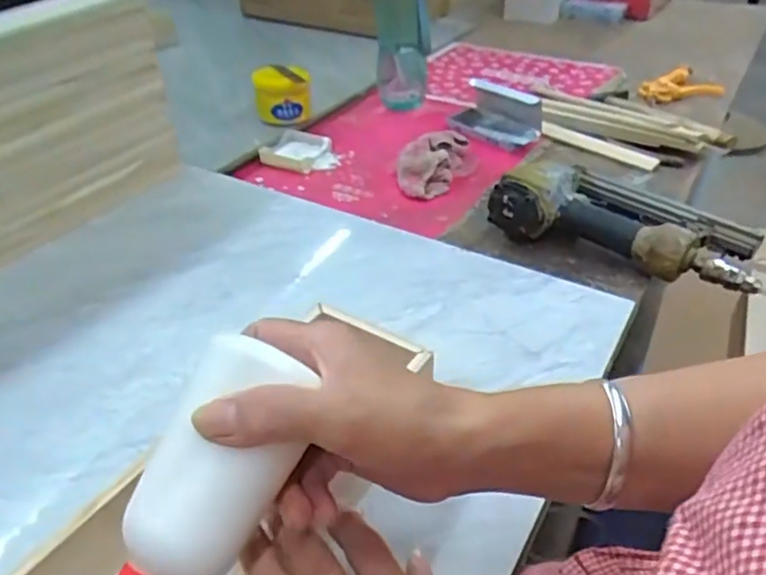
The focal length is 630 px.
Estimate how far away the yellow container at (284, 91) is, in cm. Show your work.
Edge pixels: (281, 64), (281, 126)
True size: about 8.7 cm
Size in pixels = 126 - 64 = 62 px
Depth = focal length * true size / size in pixels = 630 * 8.7 / 62 = 88.4 cm
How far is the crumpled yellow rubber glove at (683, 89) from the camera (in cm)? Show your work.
Edge pixels: (640, 96), (722, 85)
True size: about 13.1 cm
Size in pixels = sqrt((722 - 640)^2 + (96 - 85)^2) = 83 px
Depth = focal length * true size / size in pixels = 630 * 13.1 / 83 = 99.4 cm
